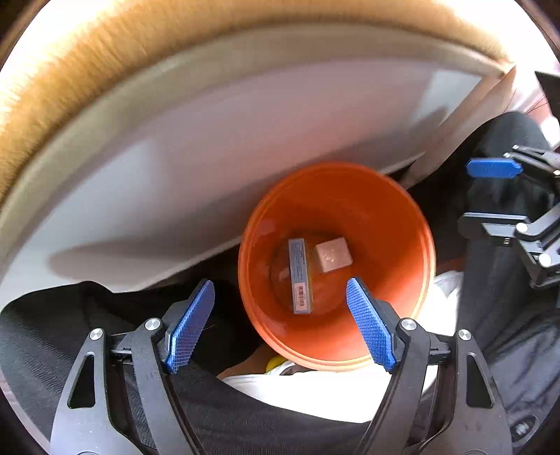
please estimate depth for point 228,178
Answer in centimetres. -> 19.3 centimetres
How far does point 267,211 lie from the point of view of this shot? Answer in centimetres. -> 22.5 centimetres
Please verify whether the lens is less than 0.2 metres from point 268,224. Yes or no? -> no
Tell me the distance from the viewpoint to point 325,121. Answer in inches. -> 7.1 inches
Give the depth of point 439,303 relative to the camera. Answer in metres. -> 0.221 metres
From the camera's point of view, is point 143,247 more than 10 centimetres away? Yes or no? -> yes
